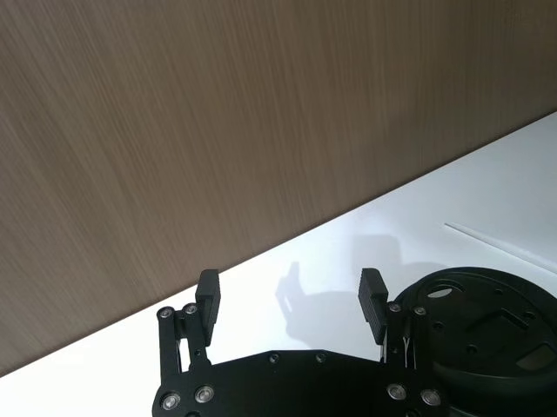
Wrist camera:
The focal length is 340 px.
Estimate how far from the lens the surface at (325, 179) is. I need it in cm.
44.2 centimeters
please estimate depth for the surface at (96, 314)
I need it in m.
0.375 meters
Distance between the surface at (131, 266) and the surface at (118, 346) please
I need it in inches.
3.3 inches
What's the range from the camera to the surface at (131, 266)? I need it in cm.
37.2 centimeters
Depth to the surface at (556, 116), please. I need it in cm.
58.2 centimeters
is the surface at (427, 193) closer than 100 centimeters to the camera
yes
